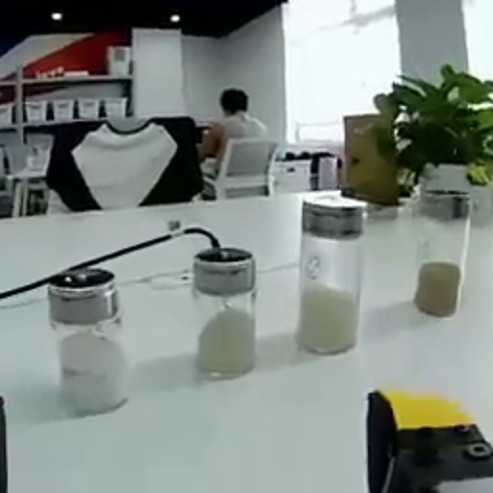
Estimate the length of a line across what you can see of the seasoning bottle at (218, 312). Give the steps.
True size ≈ 3.8 cm
Edges: (199, 312), (253, 312)
Apparent size = 253 − 199 = 54 px
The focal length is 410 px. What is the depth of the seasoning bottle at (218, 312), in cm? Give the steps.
Distance = focal length × true size / apparent size = 410 × 3.8 / 54 = 28.9 cm
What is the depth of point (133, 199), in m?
1.17
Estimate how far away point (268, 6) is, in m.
4.28
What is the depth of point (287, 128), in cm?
426.1
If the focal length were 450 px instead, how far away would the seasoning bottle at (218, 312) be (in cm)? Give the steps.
Distance = focal length × true size / apparent size = 450 × 3.8 / 54 = 31.7 cm
